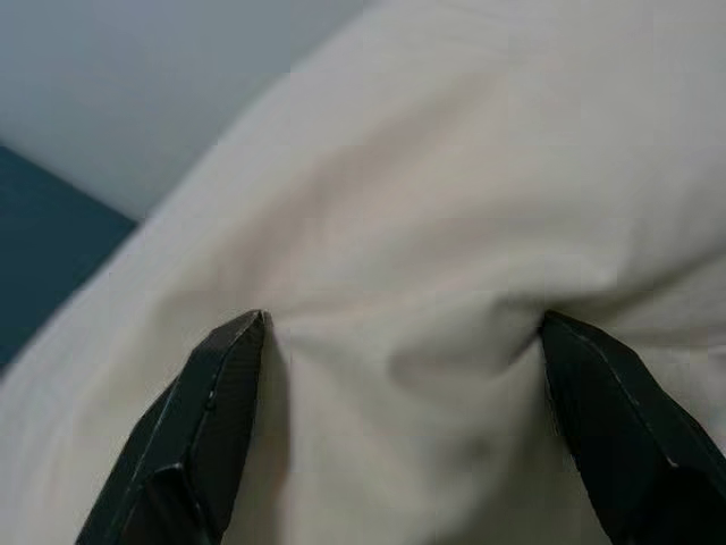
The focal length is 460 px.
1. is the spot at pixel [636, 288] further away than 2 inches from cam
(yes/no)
yes
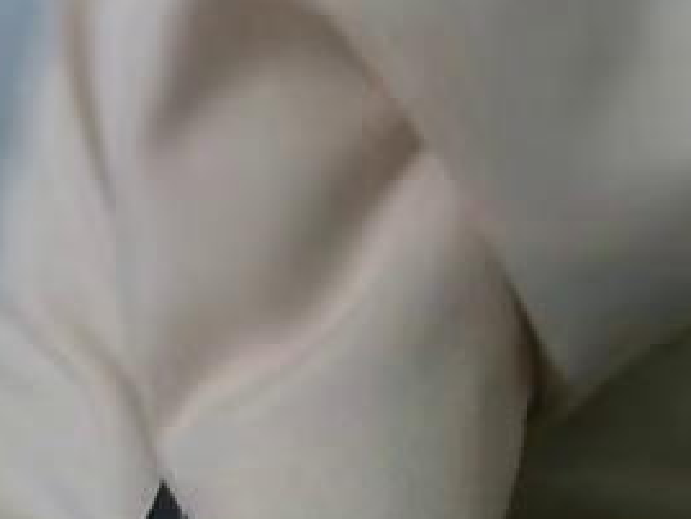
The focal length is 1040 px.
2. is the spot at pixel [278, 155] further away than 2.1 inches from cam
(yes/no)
yes
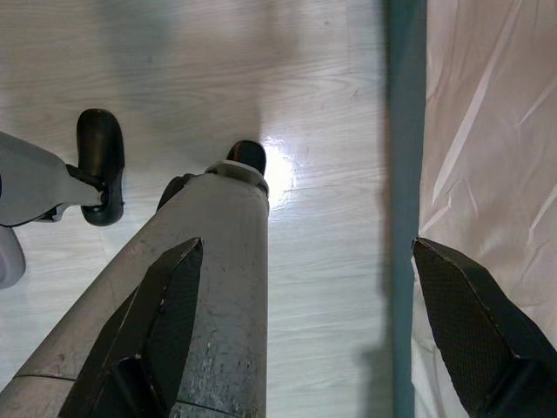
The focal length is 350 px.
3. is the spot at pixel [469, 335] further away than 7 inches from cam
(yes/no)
no
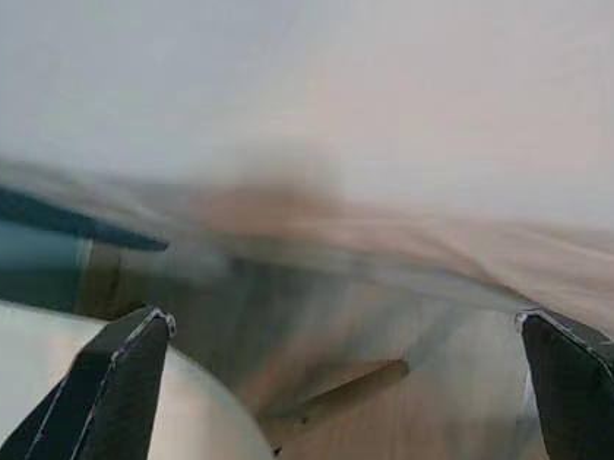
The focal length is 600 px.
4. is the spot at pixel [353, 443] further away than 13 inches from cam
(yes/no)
yes
